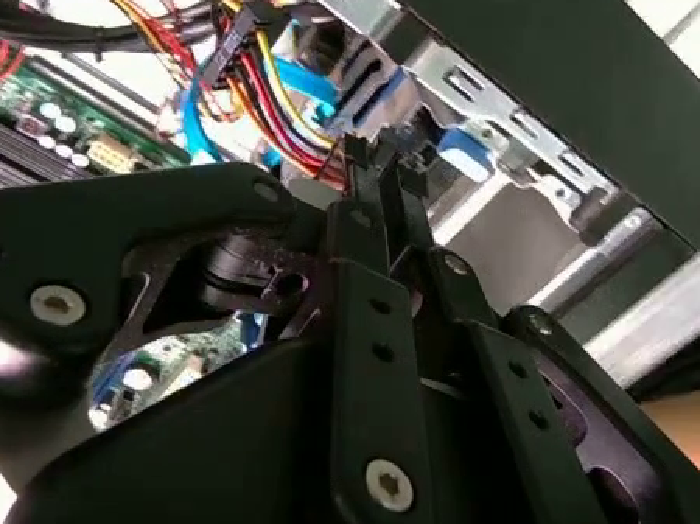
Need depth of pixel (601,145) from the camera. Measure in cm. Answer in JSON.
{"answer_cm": 18}
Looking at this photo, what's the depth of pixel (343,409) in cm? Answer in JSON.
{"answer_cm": 7}
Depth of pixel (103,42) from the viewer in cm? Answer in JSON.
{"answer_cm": 26}
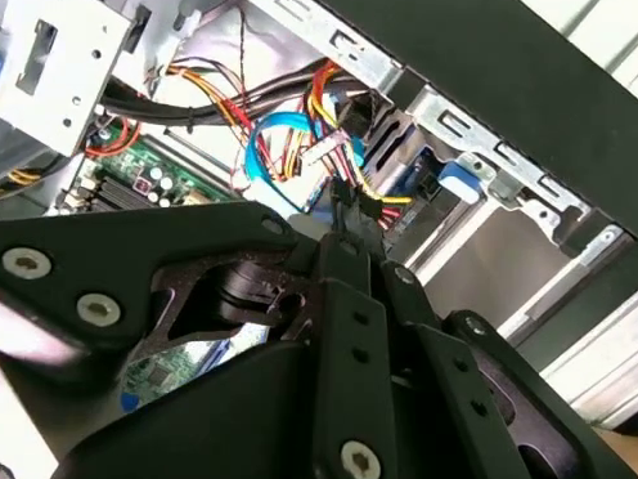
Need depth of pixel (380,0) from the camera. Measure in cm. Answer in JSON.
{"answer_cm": 16}
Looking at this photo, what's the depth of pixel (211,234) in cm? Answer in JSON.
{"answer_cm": 10}
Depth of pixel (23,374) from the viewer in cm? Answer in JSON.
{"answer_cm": 7}
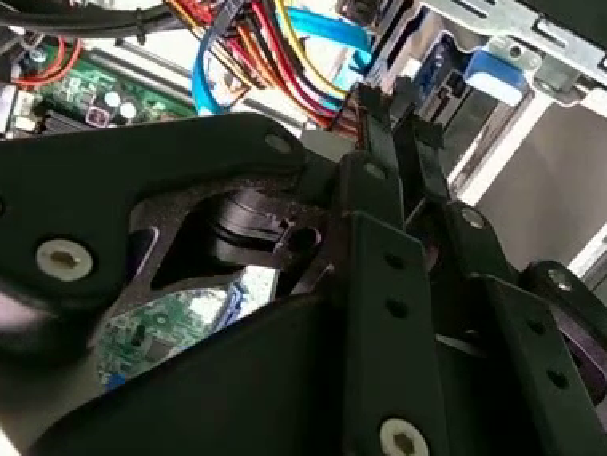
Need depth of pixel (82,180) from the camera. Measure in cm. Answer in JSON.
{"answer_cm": 8}
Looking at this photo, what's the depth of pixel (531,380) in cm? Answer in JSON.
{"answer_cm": 8}
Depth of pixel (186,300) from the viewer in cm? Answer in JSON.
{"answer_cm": 43}
